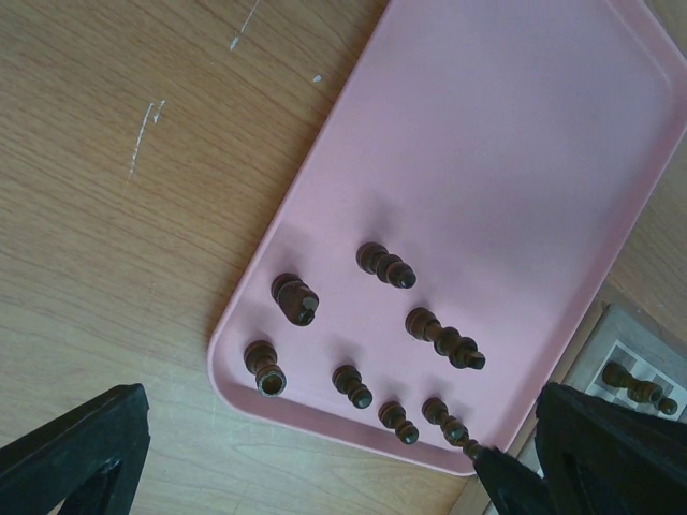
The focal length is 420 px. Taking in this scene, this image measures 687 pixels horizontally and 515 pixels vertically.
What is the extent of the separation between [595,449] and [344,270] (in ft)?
0.523

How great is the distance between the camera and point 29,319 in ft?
0.581

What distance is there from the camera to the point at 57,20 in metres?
0.159

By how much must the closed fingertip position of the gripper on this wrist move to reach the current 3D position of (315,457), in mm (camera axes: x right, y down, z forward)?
(-15, 83, 152)

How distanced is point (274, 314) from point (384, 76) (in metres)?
0.132

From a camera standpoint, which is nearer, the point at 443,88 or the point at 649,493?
the point at 649,493

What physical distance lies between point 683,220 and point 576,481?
13.28 inches

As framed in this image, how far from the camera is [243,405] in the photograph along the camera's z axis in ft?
0.691

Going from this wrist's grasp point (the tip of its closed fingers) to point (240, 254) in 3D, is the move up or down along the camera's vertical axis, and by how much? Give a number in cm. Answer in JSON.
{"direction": "up", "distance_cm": 3.7}

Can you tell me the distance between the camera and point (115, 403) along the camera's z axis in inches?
3.24

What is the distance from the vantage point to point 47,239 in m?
0.173

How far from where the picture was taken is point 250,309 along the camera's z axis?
0.210 meters

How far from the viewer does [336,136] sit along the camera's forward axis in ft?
0.676

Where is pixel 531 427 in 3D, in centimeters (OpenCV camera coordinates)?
(13.1, 11.4, 28.3)

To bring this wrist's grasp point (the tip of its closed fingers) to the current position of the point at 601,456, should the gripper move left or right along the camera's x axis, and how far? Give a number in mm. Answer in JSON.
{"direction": "right", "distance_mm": 44}

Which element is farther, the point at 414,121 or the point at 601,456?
the point at 414,121

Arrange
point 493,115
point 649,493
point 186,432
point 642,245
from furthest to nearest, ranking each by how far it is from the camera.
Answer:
1. point 642,245
2. point 493,115
3. point 186,432
4. point 649,493

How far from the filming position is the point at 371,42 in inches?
7.61

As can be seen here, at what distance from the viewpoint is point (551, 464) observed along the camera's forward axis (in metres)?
0.088

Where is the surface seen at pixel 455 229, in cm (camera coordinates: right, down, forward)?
(6.7, -1.8, 24.4)

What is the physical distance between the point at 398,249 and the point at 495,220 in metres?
0.067

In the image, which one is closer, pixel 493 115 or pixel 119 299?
pixel 119 299

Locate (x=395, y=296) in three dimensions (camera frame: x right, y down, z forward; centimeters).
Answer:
(3.2, 2.1, 24.0)

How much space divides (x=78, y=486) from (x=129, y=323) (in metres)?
0.130

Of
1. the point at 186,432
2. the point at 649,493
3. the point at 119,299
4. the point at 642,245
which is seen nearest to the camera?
the point at 649,493

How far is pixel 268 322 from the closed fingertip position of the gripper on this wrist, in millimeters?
125

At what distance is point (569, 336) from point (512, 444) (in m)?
0.084
